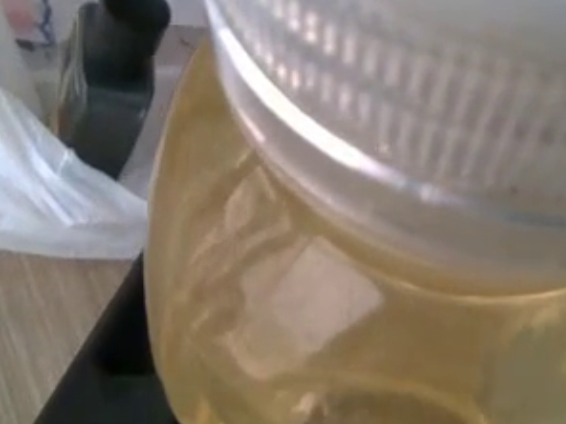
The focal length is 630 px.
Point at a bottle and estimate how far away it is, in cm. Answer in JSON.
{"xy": [121, 25], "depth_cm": 27.1}
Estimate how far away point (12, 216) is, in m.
0.28
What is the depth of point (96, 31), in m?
0.28
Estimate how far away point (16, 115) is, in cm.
26.2
